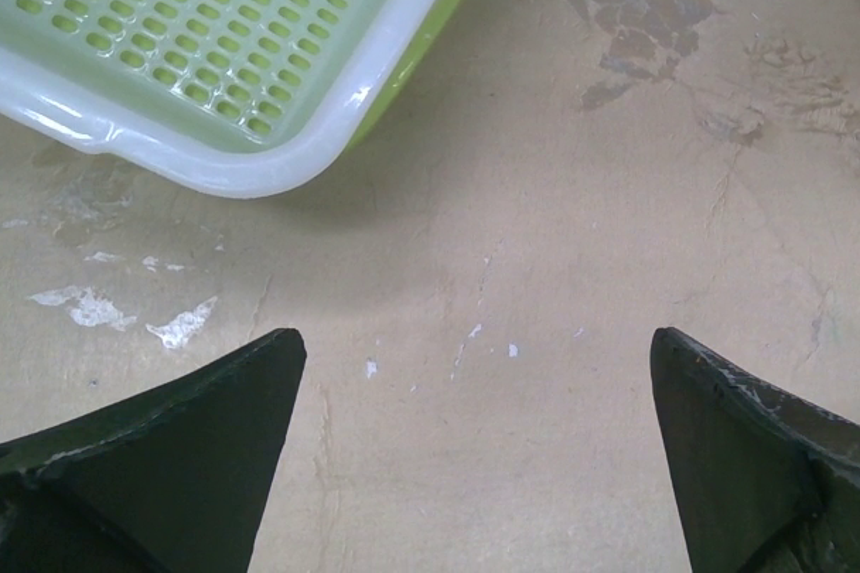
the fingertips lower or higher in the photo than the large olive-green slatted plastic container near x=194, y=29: lower
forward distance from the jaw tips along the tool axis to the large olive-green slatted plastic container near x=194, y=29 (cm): 19.0
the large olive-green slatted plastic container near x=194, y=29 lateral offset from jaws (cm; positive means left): +14.5
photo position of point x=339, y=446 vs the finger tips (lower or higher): lower
